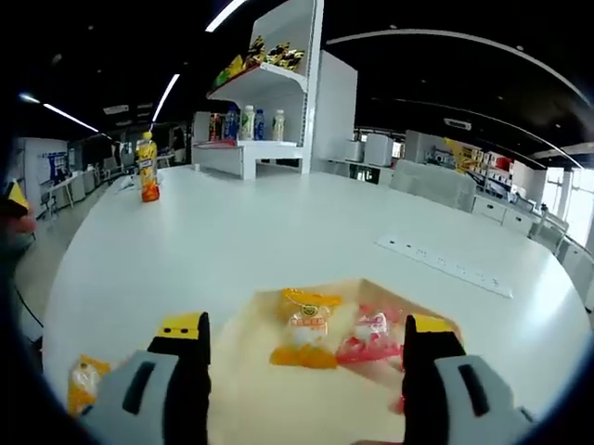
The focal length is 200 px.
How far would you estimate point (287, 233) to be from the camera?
35.0 cm

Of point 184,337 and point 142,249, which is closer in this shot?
point 184,337

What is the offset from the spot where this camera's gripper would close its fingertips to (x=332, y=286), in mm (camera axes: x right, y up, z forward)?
(15, -6, 51)

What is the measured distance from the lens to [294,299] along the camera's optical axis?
0.16m

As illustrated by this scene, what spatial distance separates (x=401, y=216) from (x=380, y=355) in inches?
17.41

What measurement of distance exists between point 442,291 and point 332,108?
9.589 feet

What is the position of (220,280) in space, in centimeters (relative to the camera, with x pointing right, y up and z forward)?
(-10.3, -7.0, 21.5)

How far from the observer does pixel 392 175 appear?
204.7 cm

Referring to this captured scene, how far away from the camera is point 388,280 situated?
0.24 meters

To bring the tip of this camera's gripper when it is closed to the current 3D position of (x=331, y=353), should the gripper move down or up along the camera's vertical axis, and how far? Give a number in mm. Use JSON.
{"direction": "down", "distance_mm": 45}

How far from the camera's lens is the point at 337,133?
8.974 feet

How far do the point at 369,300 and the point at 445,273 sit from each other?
184 millimetres

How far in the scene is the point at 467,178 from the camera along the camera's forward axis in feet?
2.15

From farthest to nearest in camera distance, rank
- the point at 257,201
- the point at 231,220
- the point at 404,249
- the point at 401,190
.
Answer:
1. the point at 401,190
2. the point at 257,201
3. the point at 231,220
4. the point at 404,249

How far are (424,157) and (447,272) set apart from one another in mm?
6706

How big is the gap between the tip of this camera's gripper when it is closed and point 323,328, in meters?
0.03

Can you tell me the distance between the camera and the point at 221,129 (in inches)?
42.52

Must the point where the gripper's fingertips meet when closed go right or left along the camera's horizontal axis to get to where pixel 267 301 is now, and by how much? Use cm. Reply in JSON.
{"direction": "left", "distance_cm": 4.5}

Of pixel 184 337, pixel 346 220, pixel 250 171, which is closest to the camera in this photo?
pixel 184 337

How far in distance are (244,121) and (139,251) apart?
752 mm

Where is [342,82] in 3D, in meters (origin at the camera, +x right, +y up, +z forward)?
(0.602, 2.260, 2.521)

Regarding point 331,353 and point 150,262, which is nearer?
point 331,353

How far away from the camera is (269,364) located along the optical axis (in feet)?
0.39

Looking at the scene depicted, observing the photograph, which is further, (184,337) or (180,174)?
(180,174)

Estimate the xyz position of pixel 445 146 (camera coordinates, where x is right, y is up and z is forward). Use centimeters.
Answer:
(462.5, 253.2, 491.9)

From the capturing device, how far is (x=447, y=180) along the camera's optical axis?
723mm

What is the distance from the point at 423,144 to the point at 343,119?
13.640 ft
